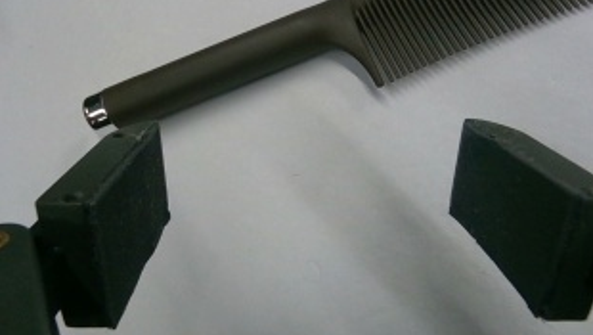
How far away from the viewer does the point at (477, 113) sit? 14.7 centimetres.
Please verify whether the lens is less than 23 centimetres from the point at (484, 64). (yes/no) Yes.
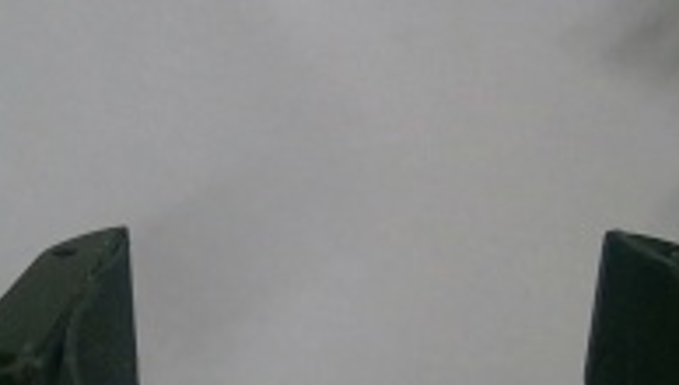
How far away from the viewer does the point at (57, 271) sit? 8.8 centimetres.
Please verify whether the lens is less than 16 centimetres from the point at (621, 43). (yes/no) No.
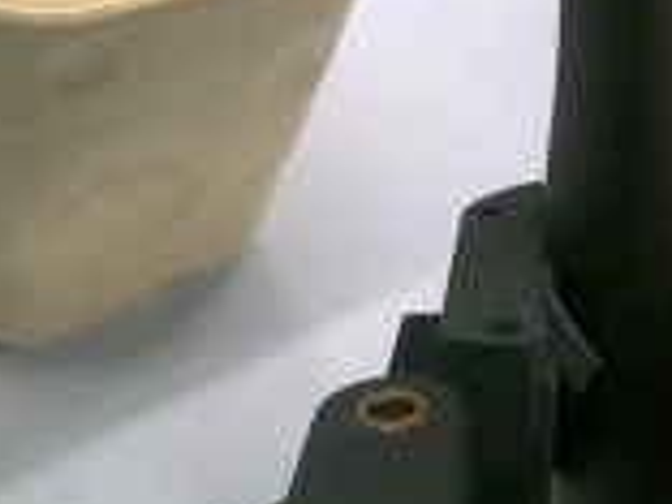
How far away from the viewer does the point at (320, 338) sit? 25.3 centimetres.
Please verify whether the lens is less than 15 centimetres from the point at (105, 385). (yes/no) No.
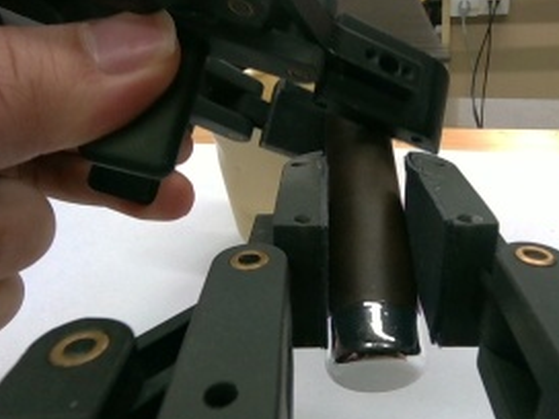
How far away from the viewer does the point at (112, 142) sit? 10.5 centimetres.
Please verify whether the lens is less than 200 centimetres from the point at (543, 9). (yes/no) Yes.
